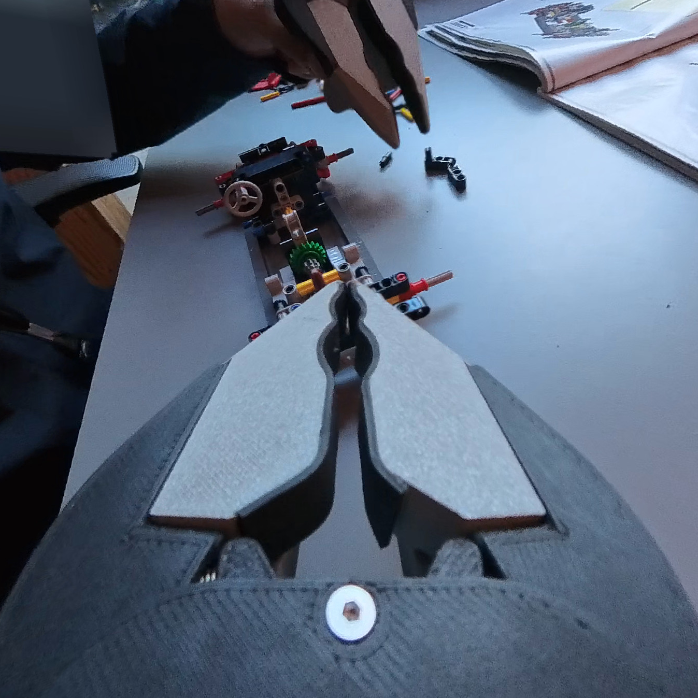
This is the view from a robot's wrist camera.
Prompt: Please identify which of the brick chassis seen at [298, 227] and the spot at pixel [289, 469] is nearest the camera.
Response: It's the spot at pixel [289, 469].

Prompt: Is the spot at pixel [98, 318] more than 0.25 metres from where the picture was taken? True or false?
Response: true

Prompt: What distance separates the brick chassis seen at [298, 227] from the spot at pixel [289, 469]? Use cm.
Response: They're about 19.1 centimetres apart.

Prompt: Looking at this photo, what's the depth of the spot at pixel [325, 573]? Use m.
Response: It's 0.164 metres away.

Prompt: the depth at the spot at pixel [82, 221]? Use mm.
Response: Maybe 1038 millimetres.

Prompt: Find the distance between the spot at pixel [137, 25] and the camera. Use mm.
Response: It's 320 millimetres away.

